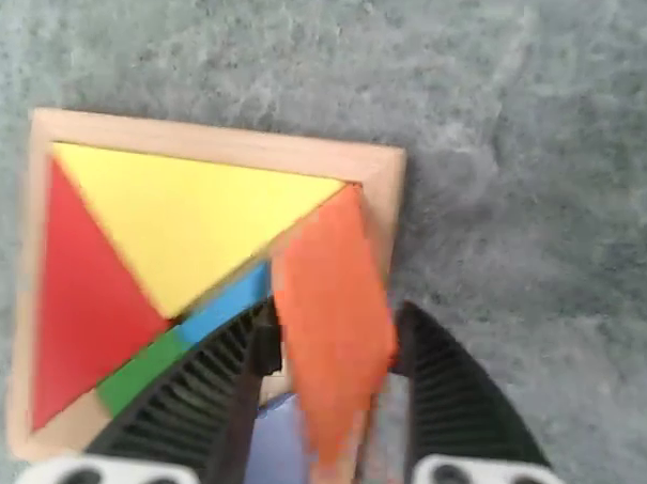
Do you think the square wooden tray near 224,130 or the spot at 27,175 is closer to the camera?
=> the square wooden tray near 224,130
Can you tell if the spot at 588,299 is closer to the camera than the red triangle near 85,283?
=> yes
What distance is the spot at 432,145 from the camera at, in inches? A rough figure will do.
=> 5in
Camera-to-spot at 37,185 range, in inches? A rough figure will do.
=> 6in
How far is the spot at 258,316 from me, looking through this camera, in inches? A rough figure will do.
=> 5in
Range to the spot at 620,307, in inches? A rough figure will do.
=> 5in
